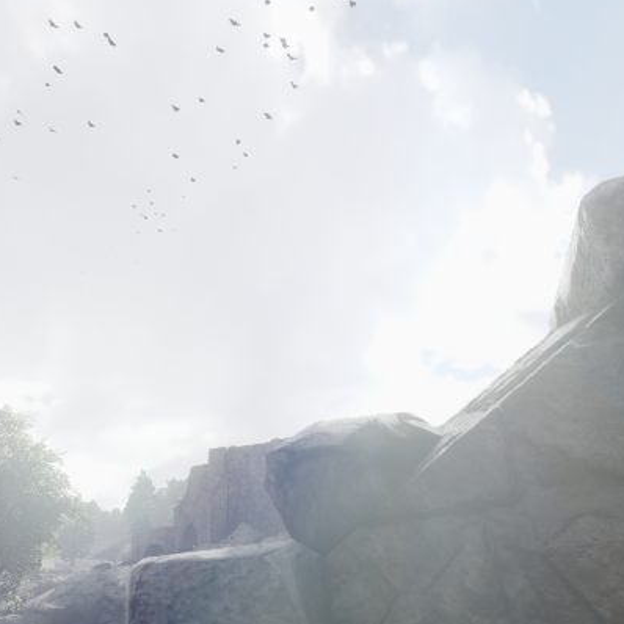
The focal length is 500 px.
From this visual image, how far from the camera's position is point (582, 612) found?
47.5 inches

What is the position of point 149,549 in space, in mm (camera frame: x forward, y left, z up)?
(49451, 17246, -25367)

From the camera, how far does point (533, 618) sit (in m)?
1.22

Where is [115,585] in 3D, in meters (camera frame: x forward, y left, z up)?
(30.10, 12.89, -18.00)

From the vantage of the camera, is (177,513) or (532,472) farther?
(177,513)

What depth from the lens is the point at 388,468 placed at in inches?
61.5

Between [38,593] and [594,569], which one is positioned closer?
[594,569]

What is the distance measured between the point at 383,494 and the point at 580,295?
106 centimetres

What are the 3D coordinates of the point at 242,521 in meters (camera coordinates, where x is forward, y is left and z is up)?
(31.88, 4.72, -14.12)

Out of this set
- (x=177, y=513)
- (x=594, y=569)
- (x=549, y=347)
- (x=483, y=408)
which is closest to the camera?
(x=594, y=569)

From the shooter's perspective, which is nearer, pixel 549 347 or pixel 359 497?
pixel 359 497

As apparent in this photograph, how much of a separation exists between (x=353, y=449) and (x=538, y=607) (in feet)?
2.07

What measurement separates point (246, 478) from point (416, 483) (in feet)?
112

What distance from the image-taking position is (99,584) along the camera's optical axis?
3082cm

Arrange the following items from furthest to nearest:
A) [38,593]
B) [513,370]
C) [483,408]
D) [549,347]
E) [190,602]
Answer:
[38,593]
[513,370]
[549,347]
[483,408]
[190,602]

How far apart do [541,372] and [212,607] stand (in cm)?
117

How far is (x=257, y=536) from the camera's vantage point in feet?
94.3

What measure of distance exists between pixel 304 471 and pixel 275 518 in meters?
32.9

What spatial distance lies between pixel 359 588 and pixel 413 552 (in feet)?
0.58

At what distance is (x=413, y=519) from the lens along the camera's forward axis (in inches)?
54.8

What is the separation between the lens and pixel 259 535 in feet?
94.7

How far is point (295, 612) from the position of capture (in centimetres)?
131

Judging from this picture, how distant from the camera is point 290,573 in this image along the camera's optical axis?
4.44 ft
